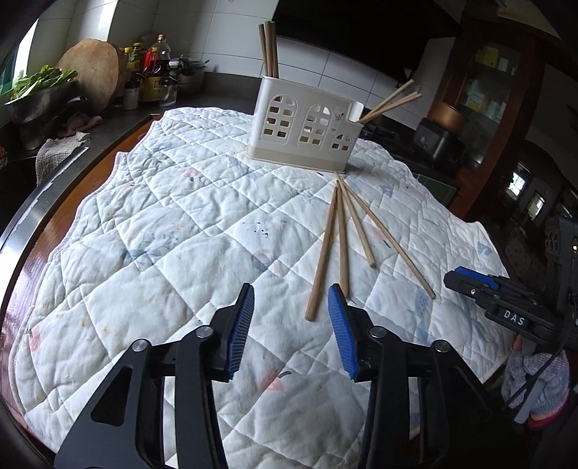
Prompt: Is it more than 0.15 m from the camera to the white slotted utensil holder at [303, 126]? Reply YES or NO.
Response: YES.

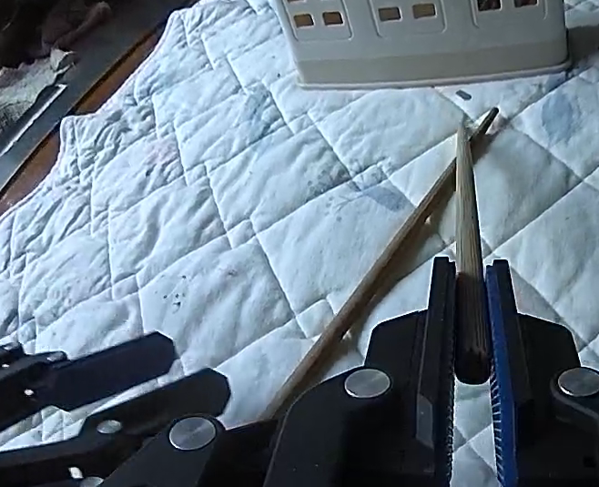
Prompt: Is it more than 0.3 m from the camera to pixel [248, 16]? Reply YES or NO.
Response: YES.

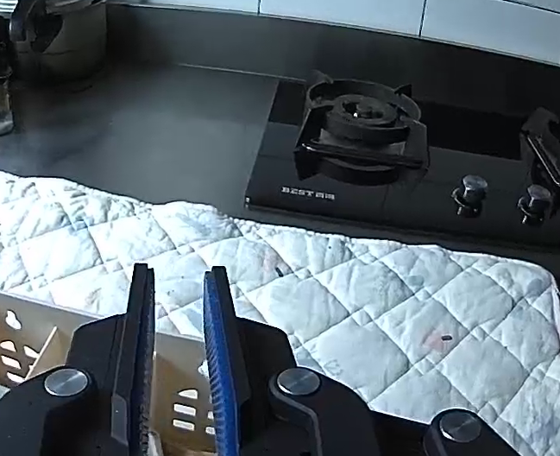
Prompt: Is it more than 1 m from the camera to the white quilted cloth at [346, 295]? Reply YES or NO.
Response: NO.

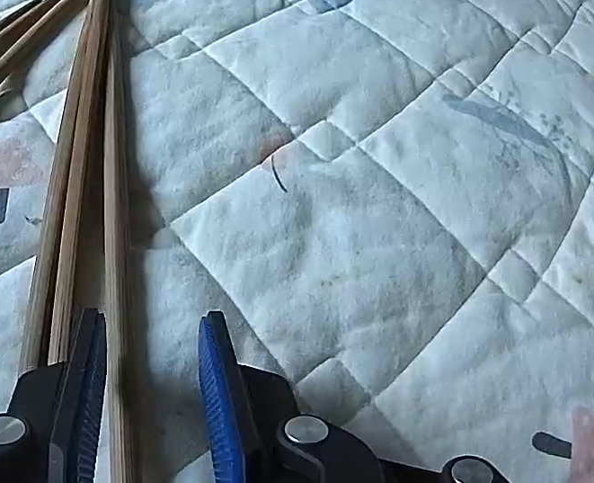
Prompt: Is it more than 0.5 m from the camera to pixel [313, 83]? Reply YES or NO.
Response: NO.

